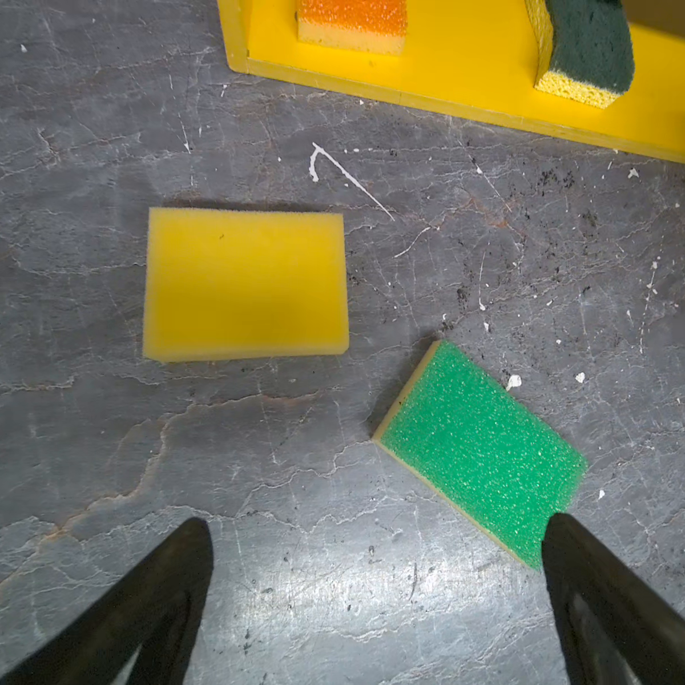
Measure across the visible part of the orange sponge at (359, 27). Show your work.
Actual span ~ 6.8 cm
Endpoints: (298, 27), (406, 27)
Span in the image = 406 - 298 = 108 px
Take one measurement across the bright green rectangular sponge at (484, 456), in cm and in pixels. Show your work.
Actual span ~ 6.7 cm
Endpoints: (449, 500), (524, 408)
Span in the image = sqrt((524 - 449)**2 + (500 - 408)**2) = 119 px
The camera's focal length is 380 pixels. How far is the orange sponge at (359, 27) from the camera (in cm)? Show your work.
Depth = focal length * actual span / span in the image = 380 * 6.8 / 108 = 23.9 cm
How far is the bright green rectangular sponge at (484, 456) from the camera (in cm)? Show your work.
Depth = focal length * actual span / span in the image = 380 * 6.7 / 119 = 21.4 cm
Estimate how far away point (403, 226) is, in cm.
25.5
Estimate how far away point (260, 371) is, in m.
0.219
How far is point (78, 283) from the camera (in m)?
0.205
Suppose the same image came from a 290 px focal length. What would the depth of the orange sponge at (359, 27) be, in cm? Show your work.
Depth = focal length * actual span / span in the image = 290 * 6.8 / 108 = 18.3 cm
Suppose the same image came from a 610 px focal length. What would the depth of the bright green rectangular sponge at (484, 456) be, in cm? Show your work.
Depth = focal length * actual span / span in the image = 610 * 6.7 / 119 = 34.3 cm
